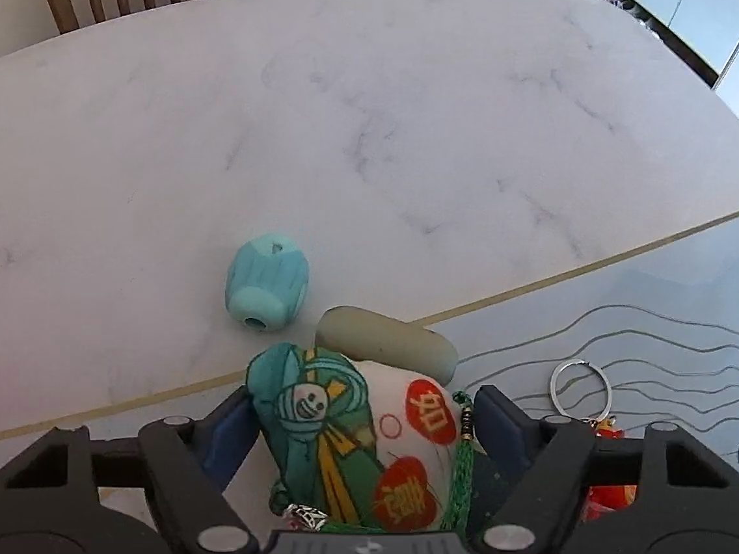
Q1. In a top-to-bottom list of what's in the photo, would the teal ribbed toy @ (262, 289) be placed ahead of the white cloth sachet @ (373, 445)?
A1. yes

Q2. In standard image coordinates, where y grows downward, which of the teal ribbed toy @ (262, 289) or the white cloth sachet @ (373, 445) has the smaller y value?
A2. the teal ribbed toy

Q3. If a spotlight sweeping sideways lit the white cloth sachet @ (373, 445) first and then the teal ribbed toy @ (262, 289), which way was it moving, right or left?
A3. left

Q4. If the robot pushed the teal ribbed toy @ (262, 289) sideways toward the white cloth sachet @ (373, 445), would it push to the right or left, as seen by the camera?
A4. right

